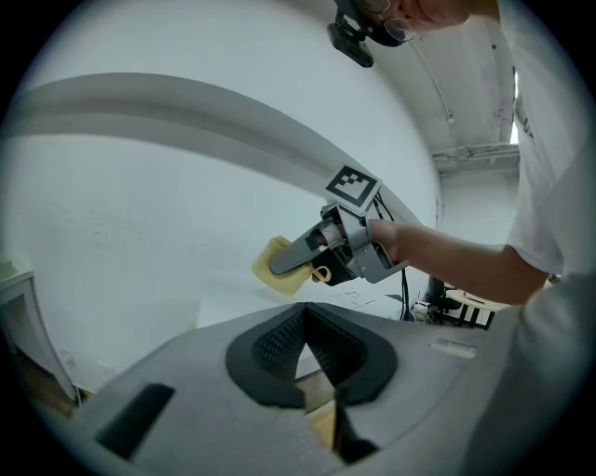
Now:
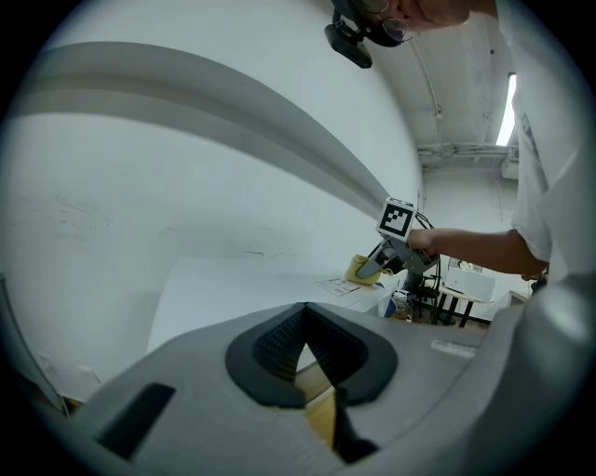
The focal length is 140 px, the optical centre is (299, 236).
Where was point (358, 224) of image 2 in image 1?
hidden
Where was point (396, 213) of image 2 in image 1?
moved
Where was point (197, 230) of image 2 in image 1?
[225, 245]
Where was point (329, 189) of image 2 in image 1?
hidden
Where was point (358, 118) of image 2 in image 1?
[371, 133]
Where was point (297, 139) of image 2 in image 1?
[314, 159]
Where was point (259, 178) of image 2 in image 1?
[280, 197]
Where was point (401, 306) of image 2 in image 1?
[421, 318]
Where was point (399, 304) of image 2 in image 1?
[419, 316]
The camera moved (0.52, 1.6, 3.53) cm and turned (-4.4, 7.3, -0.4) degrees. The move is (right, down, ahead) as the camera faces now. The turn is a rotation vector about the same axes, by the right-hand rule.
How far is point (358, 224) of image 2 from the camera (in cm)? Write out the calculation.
Match in image 1: hidden, so can't triangulate
Estimated depth ≈ 93.4 cm
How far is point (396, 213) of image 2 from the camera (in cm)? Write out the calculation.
Match in image 1: it moved, so can't triangulate
Estimated depth ≈ 23.4 cm
